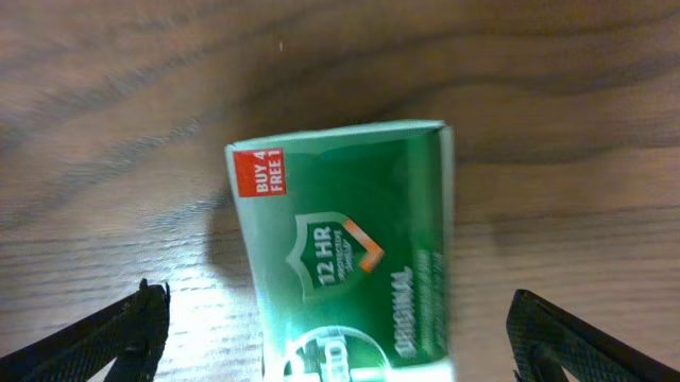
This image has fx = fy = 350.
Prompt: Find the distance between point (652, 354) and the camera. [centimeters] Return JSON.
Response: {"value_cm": 12.2}

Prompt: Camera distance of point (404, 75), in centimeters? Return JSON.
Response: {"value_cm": 10.4}

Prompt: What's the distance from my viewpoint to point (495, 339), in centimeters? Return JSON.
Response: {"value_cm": 12.0}

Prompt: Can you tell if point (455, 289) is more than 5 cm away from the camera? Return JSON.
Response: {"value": true}

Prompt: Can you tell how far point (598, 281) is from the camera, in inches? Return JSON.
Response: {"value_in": 4.6}

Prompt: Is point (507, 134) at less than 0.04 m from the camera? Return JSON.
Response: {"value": false}

